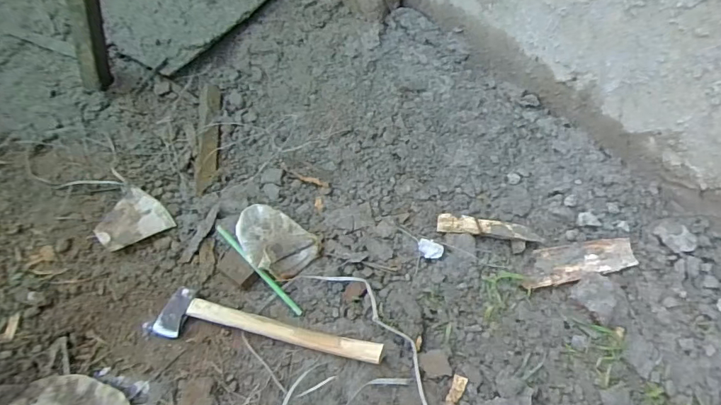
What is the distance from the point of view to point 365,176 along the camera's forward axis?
2.877ft

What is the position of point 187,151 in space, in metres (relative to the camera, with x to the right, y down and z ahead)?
(-0.350, -0.104, 0.947)

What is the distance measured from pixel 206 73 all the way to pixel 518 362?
0.896m

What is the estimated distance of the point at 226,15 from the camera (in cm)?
110.7

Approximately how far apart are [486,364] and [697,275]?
0.352 meters

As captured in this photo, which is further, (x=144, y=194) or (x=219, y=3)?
(x=219, y=3)

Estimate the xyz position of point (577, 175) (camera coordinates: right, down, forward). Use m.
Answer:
(0.376, -0.046, 0.812)

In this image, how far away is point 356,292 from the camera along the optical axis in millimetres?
718

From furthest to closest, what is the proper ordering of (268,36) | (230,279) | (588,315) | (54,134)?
(268,36) > (54,134) > (230,279) > (588,315)

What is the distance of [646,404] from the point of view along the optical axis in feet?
1.948

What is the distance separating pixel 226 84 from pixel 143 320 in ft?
1.830

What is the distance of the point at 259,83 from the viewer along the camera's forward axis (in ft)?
3.453

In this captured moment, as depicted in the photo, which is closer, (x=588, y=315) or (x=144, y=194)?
(x=588, y=315)

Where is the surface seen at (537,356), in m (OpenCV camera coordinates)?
(0.246, 0.213, 0.648)

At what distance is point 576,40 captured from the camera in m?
0.739

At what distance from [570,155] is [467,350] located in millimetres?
398

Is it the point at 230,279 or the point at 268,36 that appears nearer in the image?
the point at 230,279

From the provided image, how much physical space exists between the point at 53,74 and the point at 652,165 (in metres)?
1.282

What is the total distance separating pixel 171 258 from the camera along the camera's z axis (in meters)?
0.797

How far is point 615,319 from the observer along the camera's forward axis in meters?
0.659

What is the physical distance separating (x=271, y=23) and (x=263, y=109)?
253mm

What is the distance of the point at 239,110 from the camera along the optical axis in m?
1.015

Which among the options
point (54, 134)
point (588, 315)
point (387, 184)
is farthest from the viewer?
point (54, 134)
